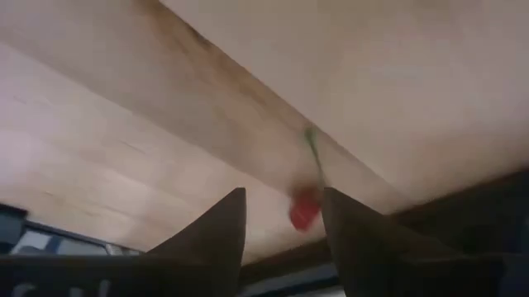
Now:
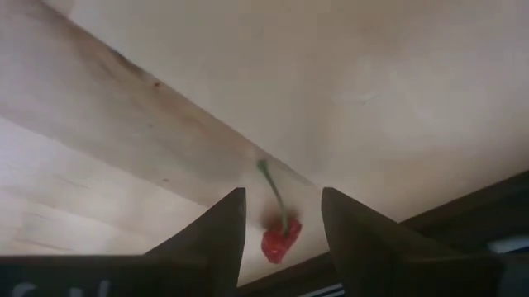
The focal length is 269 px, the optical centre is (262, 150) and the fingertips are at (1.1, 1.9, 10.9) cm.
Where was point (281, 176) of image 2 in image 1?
[324, 146]
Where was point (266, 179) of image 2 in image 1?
[308, 148]
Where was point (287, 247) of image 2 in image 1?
[315, 216]
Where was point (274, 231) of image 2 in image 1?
[306, 198]
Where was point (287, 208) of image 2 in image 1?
[323, 178]
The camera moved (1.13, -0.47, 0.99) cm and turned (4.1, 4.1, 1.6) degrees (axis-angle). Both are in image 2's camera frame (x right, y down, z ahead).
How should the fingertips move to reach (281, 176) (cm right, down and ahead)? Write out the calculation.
In image 1: (324, 146)
Lens distortion: small
Corrected for the turn = (324, 146) rotated by (-4.1, -4.1, -1.6) degrees = (304, 164)
Parallax in x = 304 − 281 = 23 px
Pixels from centre = 304 − 262 = 42 px
Depth = (focal length × move right − pixels from centre × move ahead) ÷ parallax = (269 × 1.13 − 42 × 0.99) ÷ 23 = (303.97 − 41.58) ÷ 23 = 262.39 ÷ 23 = 11.4 cm
Right of the camera = (x − centre x) × depth ÷ focal length = (281 − 262) × 11.4 ÷ 269 = 0.8 cm
Down from the camera = (y − centre y) × depth ÷ focal length = (176 − 150) × 11.4 ÷ 269 = 1.1 cm
Offset = (right, down, depth) − fingertips = (0.8, 1.1, 11.4) − (1.1, 1.9, 10.9) = (-0.3, -0.8, 0.5) cm
Between the fingers? maybe
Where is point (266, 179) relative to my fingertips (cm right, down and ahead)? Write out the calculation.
In image 1: (308, 148)
Lens distortion: small
Corrected for the turn = (308, 148) rotated by (-4.1, -4.1, -1.6) degrees = (289, 166)
Parallax in x = 289 − 266 = 23 px
Pixels from centre = 289 − 262 = 27 px
Depth = (focal length × move right − pixels from centre × move ahead) ÷ parallax = (269 × 1.13 − 27 × 0.99) ÷ 23 = (303.97 − 26.73) ÷ 23 = 277.24 ÷ 23 = 12.1 cm
Right of the camera = (x − centre x) × depth ÷ focal length = (266 − 262) × 12.1 ÷ 269 = 0.2 cm
Down from the camera = (y − centre y) × depth ÷ focal length = (179 − 150) × 12.1 ÷ 269 = 1.3 cm
Offset = (right, down, depth) − fingertips = (0.2, 1.3, 12.1) − (1.1, 1.9, 10.9) = (-0.9, -0.6, 1.2) cm
Between the fingers? maybe
